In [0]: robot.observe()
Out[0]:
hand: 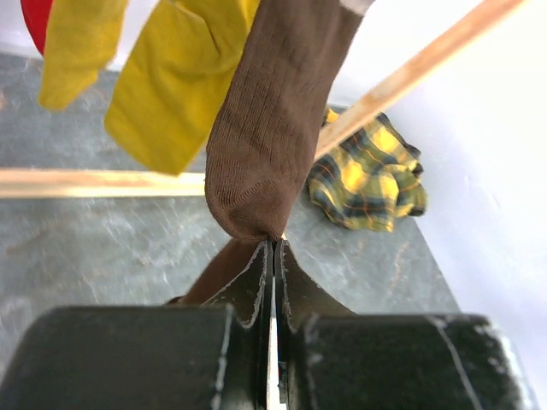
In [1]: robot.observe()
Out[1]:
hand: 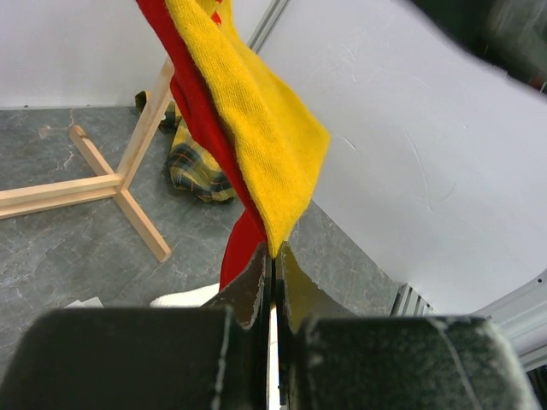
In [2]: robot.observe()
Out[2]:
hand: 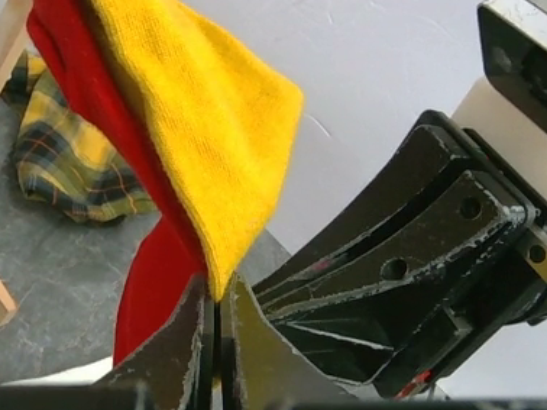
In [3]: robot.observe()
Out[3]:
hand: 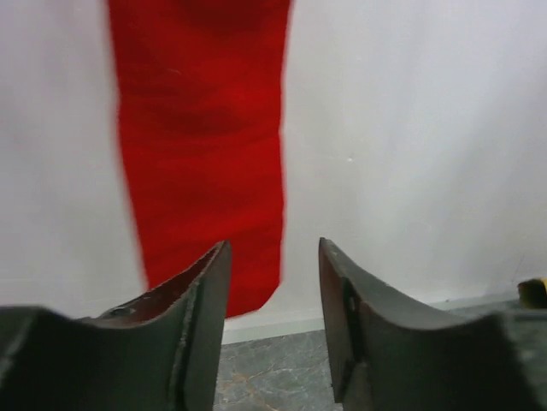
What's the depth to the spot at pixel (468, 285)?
around 45.2 cm
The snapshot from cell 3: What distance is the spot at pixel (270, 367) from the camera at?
around 33.9 cm
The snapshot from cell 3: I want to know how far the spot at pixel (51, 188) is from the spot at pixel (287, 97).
around 20.7 cm
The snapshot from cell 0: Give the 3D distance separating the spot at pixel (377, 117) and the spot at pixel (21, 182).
around 64.4 cm
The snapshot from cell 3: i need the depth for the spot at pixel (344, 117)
around 29.6 cm
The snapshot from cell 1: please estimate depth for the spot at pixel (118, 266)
around 44.4 cm
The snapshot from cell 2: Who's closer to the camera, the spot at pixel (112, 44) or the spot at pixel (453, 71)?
the spot at pixel (112, 44)
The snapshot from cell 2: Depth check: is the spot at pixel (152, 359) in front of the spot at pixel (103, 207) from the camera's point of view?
yes
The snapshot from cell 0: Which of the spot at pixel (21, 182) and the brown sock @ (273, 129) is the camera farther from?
the spot at pixel (21, 182)
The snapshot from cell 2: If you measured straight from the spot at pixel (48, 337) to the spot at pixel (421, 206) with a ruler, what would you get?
around 39.3 cm
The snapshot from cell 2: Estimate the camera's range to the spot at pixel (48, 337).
around 48.8 cm
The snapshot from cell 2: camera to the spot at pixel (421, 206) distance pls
around 21.2 cm
